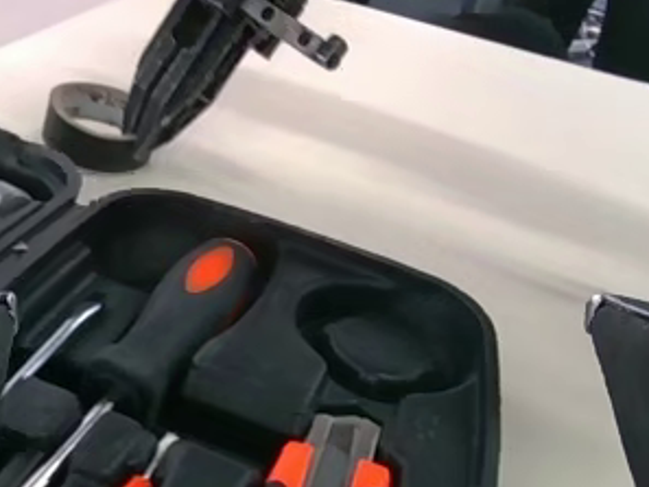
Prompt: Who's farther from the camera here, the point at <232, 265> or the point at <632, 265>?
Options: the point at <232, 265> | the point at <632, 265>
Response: the point at <632, 265>

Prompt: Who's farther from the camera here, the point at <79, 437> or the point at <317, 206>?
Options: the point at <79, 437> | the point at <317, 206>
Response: the point at <317, 206>

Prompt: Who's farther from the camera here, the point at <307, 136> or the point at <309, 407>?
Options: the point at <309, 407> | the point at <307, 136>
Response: the point at <307, 136>

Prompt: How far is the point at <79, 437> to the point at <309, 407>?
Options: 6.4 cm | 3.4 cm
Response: 6.4 cm

